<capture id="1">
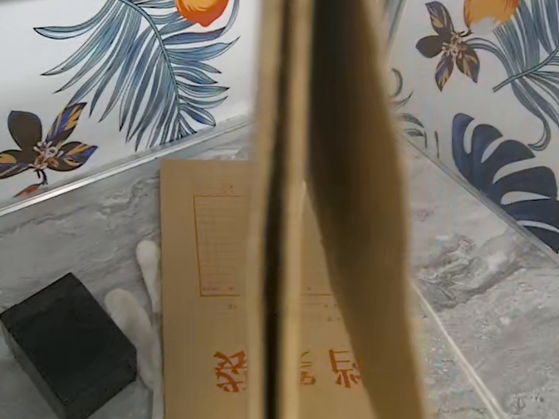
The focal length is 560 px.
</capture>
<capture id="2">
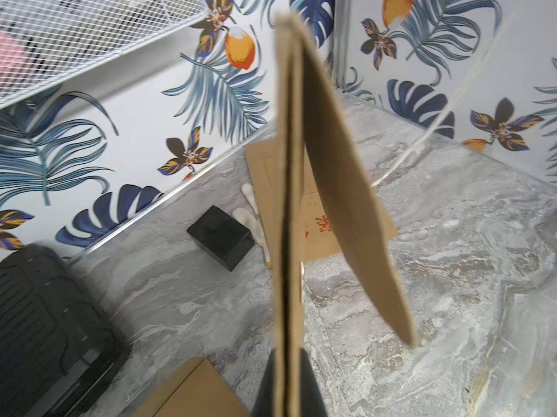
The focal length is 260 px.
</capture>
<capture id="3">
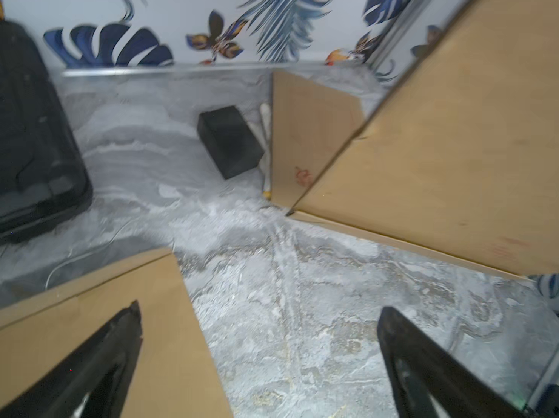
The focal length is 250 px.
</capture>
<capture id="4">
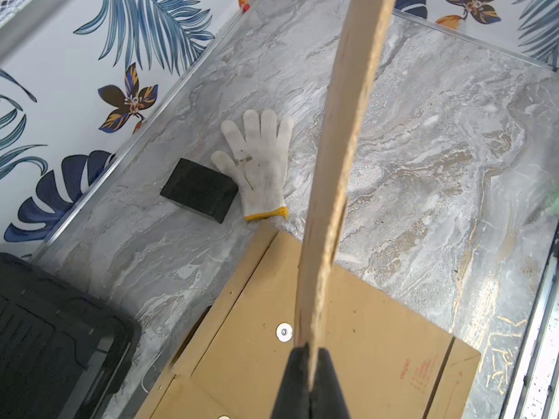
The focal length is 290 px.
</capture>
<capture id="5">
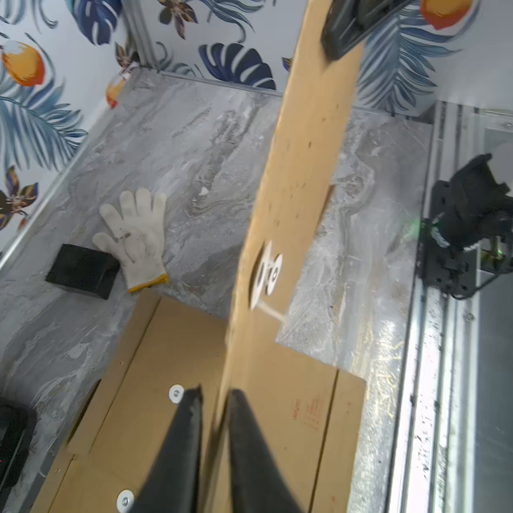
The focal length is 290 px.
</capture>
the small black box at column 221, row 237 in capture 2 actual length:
11.3 cm
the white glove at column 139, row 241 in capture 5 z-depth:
54.9 cm
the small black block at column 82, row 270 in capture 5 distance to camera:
50.0 cm
